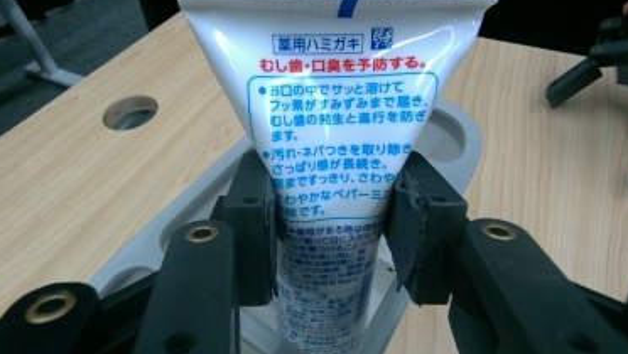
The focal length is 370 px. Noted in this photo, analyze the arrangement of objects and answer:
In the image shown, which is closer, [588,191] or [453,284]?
[453,284]

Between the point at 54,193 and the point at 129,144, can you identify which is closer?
the point at 54,193

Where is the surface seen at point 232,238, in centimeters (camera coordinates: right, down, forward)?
(-1.6, 1.2, 7.2)

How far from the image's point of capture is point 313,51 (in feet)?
0.268

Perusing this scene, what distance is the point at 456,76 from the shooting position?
1.168 ft

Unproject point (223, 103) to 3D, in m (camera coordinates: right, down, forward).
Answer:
(-0.083, -0.068, 0.336)

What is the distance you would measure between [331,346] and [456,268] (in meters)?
0.058

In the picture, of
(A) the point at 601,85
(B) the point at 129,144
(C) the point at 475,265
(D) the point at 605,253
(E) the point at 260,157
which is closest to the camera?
(C) the point at 475,265

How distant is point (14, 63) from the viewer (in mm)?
1589

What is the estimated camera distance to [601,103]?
0.325 m

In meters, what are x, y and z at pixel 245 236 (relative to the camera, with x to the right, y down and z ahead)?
(-0.015, 0.013, 0.078)

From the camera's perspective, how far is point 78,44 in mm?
1686

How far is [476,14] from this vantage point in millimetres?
84

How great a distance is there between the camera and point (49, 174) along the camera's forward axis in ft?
0.922

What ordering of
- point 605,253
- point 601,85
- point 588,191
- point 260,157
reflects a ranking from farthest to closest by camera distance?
point 601,85 > point 588,191 > point 605,253 > point 260,157

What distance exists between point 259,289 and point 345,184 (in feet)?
0.106

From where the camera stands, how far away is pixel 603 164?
279 millimetres

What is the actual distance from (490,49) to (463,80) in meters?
0.066

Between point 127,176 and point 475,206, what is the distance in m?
0.258

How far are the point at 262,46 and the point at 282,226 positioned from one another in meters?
0.045

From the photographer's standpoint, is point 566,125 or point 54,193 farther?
point 566,125

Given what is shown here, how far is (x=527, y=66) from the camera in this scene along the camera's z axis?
36.3 centimetres

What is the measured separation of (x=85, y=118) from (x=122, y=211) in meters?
0.126
